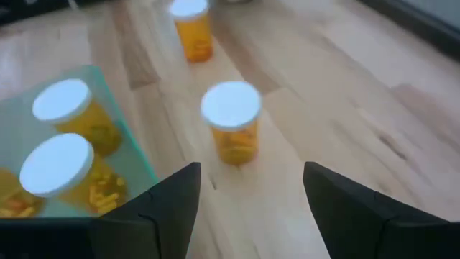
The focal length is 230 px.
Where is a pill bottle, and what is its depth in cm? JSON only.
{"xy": [232, 100], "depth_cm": 17.4}
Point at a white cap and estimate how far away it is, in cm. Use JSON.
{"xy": [56, 165], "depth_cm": 15.1}
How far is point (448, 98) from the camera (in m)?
0.237
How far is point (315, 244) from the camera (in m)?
0.172
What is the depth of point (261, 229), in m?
0.182
